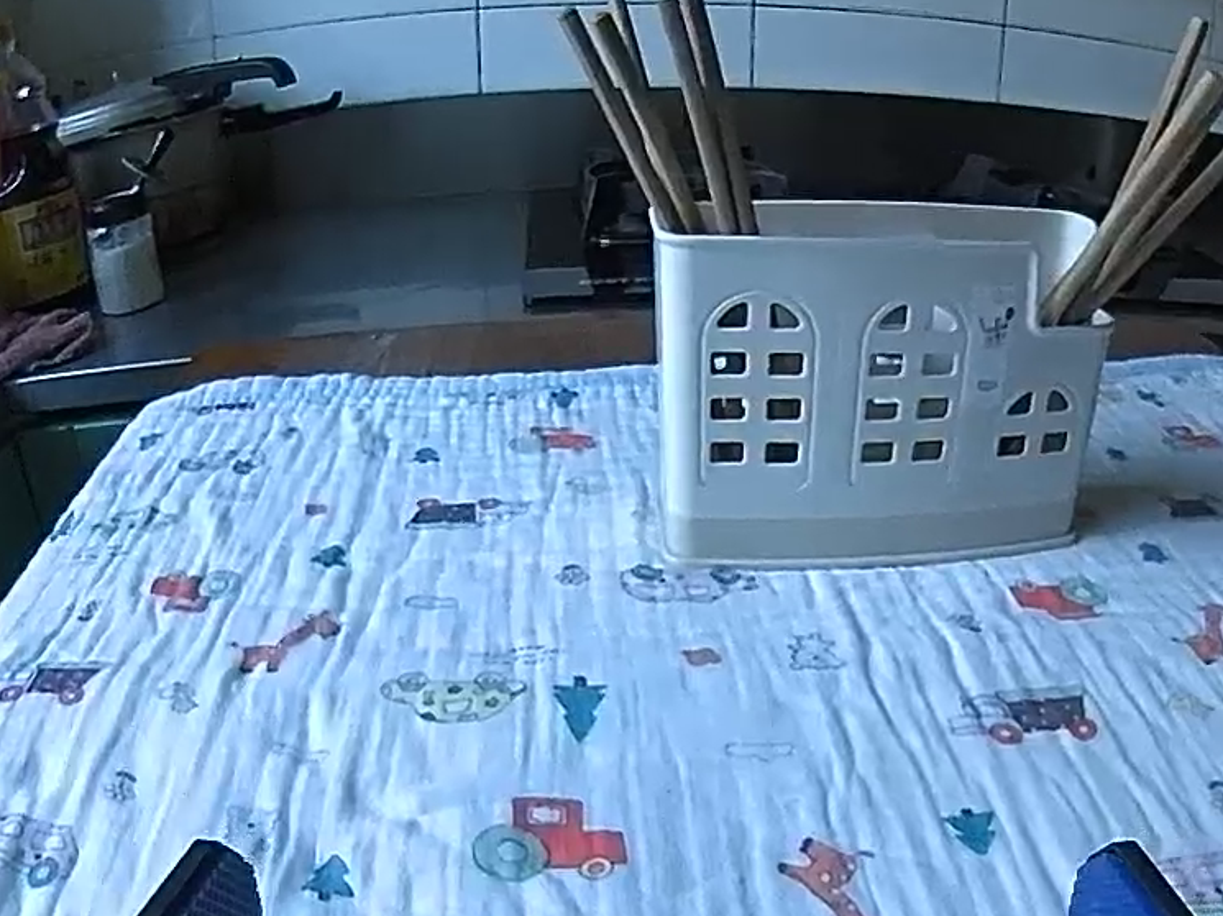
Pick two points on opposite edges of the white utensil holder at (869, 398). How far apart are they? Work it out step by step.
True span ≈ 15.7 cm
Edges: (880, 205), (889, 564)
Span in pixels = √((889 - 880)² + (564 - 205)²) = 359 px
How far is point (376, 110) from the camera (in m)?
1.081
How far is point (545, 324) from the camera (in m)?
0.703
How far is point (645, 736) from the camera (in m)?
0.338
